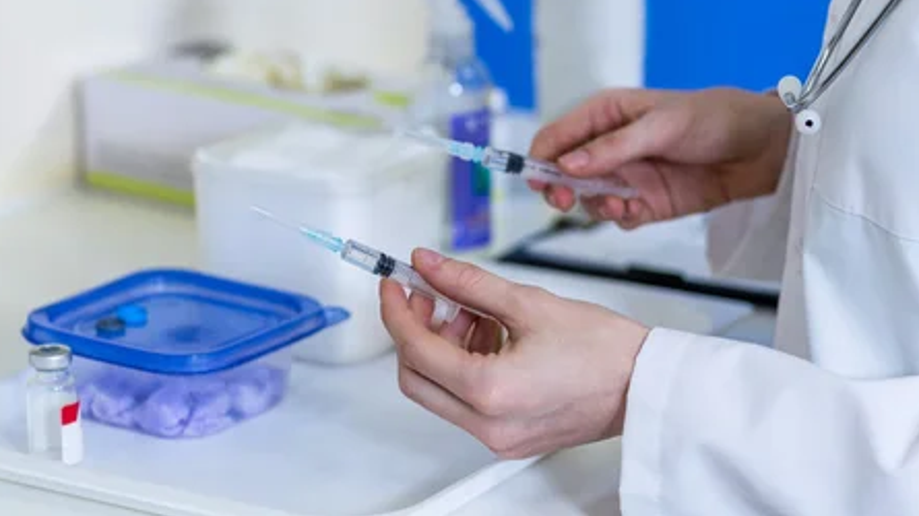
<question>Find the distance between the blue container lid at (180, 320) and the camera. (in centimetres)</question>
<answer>149.0 cm.</answer>
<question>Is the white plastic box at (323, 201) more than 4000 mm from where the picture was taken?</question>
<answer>No.</answer>
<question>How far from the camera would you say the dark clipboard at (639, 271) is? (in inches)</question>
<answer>65.2 in.</answer>
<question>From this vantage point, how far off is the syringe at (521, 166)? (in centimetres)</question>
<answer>152.9 cm.</answer>
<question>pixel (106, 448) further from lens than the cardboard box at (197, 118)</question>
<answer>No.</answer>
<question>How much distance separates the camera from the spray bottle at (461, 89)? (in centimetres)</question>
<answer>171.4 cm.</answer>
